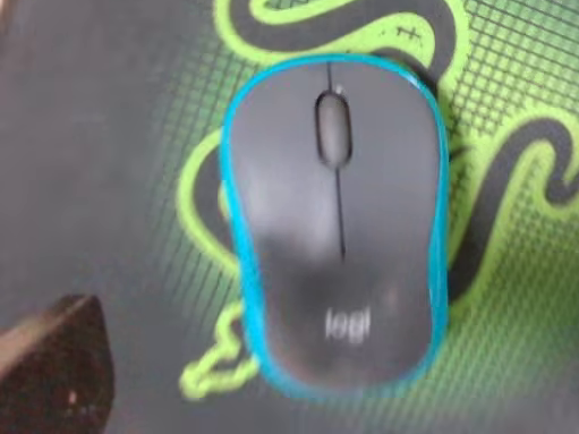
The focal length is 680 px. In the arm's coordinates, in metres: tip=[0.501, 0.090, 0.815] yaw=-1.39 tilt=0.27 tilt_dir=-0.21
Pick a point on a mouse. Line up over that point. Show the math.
Mouse: pixel (337, 223)
Where the gripper would land: (364, 266)
Error right in the image ~ -0.006 m
Error up in the image ~ 0.010 m
Image right, in the arm's axes = (cos(yaw), sin(yaw)) = (cos(-1.39), sin(-1.39)) = (0.180, -0.984)
Image up, in the arm's axes = (-sin(yaw), cos(yaw)) = (0.984, 0.180)
Move = error right * image right + error up * image up = -0.006 * (0.180, -0.984) + 0.010 * (0.984, 0.180) = (0.009, 0.008) m
Goal = tip + move = (0.501, 0.090) + (0.009, 0.008) = (0.510, 0.098) m
Length of the move = sqrt(0.009**2 + 0.008**2) = 0.012 m
Lined up before moving (within 0.02 m)? 0.012 < 0.02, so yes
